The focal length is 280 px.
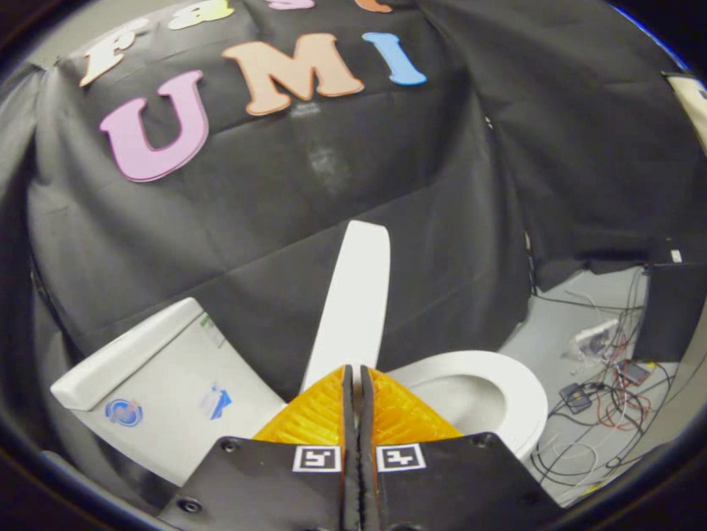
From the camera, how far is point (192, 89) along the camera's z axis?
44.8cm

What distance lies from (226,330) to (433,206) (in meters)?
0.65

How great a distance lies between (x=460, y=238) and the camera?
795 millimetres

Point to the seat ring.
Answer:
[506, 386]

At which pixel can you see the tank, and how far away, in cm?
(149, 378), 22.5 cm

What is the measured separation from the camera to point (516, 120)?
803 mm

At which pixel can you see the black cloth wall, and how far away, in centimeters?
(285,208), 59.2 centimeters

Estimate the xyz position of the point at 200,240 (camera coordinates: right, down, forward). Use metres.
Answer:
(-0.325, -0.059, 0.525)

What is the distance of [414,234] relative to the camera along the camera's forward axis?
0.73 m

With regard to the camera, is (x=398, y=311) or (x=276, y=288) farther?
(x=398, y=311)

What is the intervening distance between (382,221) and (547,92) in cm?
91.1

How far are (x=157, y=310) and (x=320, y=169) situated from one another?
0.52 metres

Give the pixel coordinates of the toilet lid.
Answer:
(353,301)

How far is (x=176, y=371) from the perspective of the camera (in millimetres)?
281

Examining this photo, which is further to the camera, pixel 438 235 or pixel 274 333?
pixel 438 235

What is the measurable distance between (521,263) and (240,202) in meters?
0.95

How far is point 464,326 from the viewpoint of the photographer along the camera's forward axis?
2.713 feet

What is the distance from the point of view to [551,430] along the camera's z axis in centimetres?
40.2

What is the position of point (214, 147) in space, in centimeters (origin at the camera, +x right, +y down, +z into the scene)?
(-30.7, -29.5, 50.6)

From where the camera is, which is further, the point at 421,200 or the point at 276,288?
the point at 421,200

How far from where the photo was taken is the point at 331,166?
619 millimetres
